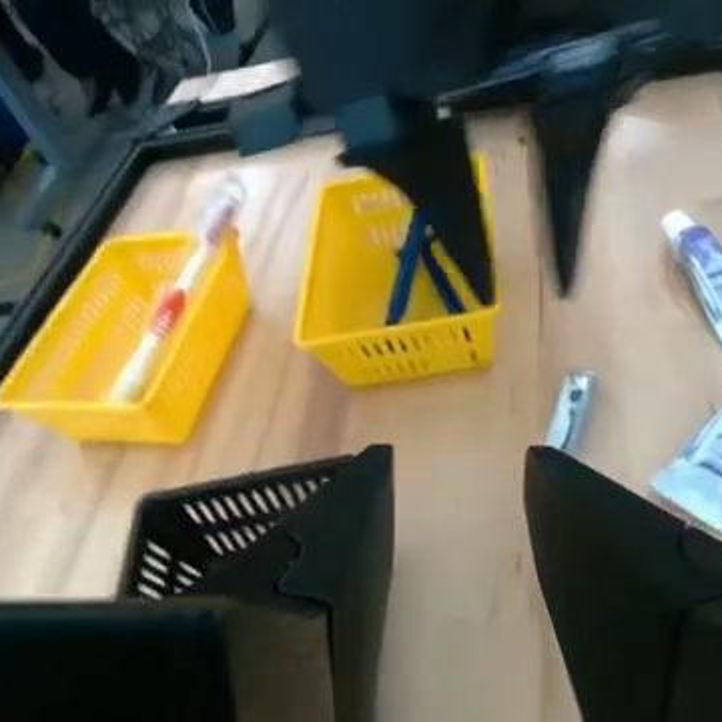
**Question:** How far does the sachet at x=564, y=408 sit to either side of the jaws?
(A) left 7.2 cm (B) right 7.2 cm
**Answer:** B

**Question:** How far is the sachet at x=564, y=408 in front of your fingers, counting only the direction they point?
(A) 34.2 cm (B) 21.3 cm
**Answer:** B

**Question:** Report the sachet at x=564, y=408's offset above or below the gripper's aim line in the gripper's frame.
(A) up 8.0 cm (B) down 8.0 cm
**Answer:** B

